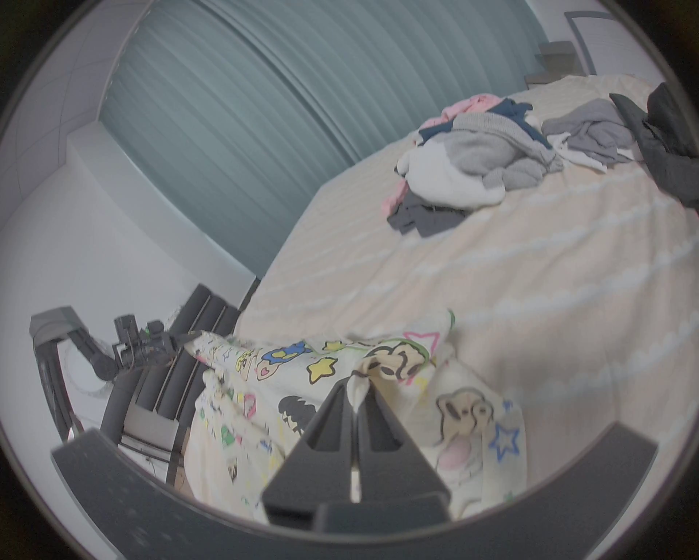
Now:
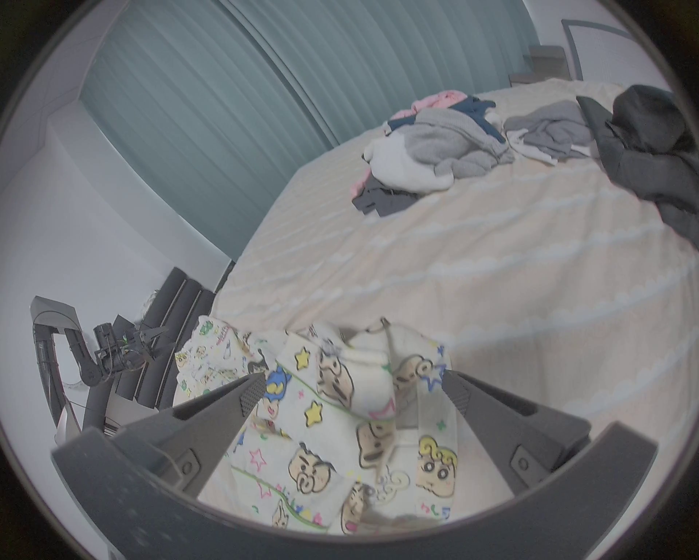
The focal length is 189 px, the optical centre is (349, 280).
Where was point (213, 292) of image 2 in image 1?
[237, 309]
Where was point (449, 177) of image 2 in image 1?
[500, 190]
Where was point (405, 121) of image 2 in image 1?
[439, 129]
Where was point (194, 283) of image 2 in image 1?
[219, 300]
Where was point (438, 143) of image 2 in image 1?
[483, 151]
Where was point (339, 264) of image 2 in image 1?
[379, 295]
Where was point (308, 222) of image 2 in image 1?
[336, 242]
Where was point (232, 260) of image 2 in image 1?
[257, 277]
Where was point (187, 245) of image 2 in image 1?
[212, 262]
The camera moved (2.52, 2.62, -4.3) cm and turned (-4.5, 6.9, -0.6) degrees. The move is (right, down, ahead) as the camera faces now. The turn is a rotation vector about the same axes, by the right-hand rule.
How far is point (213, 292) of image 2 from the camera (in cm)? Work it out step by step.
In image 1: (237, 309)
Lens distortion: too large to triangulate
Depth by eye ≈ 168.6 cm
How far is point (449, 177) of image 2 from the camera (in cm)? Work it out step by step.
In image 1: (500, 190)
Lens distortion: too large to triangulate
Depth by eye ≈ 26.3 cm
